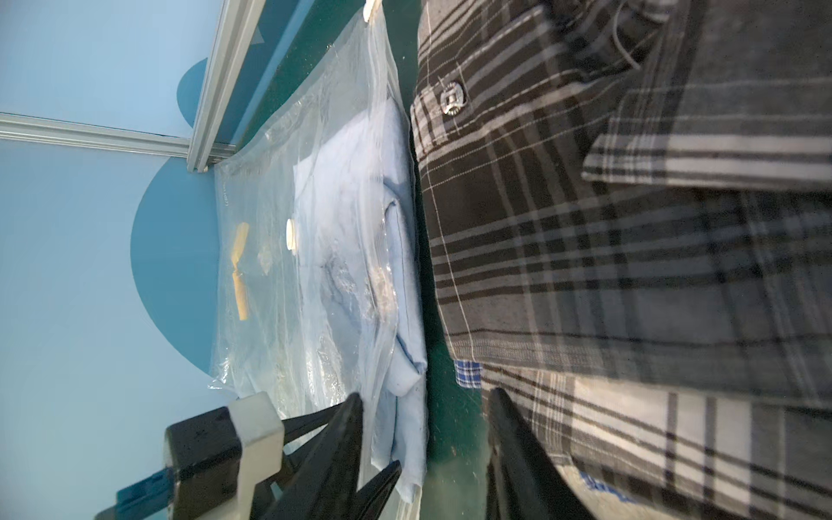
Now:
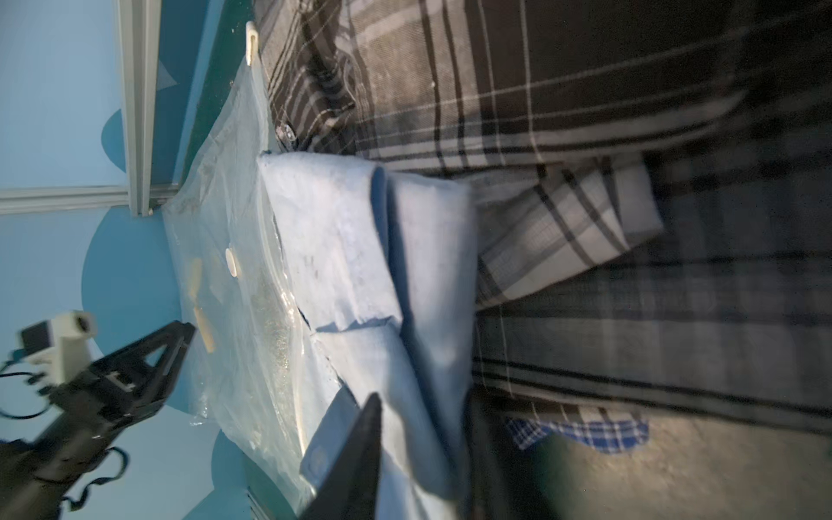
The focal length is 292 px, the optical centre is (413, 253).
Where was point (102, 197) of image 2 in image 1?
[164, 147]
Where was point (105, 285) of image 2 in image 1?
[152, 233]
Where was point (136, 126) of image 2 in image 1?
[216, 79]
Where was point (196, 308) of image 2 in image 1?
[236, 273]
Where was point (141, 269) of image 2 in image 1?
[187, 224]
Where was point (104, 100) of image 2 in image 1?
[189, 49]
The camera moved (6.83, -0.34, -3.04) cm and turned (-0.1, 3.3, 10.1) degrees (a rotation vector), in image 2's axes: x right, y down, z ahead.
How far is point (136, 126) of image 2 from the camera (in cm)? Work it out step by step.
Match in image 1: (216, 79)
Lens distortion: small, but non-square pixels can throw off triangulation
Depth ≈ 43.6 cm
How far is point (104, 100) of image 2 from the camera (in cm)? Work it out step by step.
Match in image 1: (189, 49)
Lens distortion: small, but non-square pixels can throw off triangulation
Depth ≈ 44.5 cm
